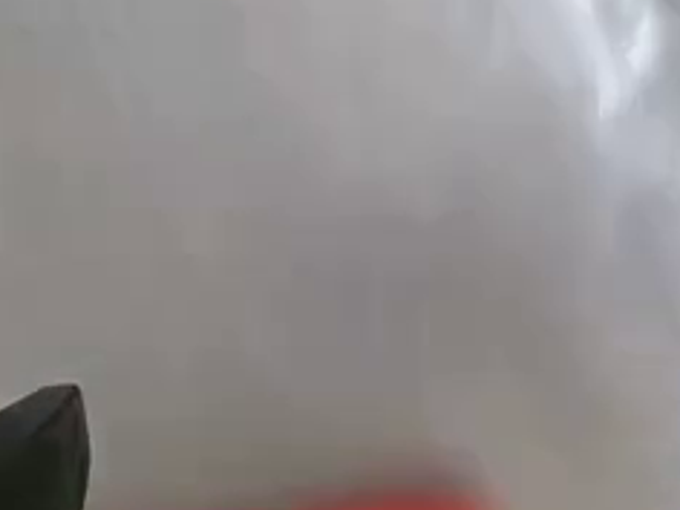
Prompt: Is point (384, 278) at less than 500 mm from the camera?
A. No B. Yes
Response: B. Yes

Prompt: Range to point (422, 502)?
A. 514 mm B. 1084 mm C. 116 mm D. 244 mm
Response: D. 244 mm

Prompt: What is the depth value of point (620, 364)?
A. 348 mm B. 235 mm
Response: B. 235 mm

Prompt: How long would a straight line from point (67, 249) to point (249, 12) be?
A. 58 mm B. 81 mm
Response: B. 81 mm

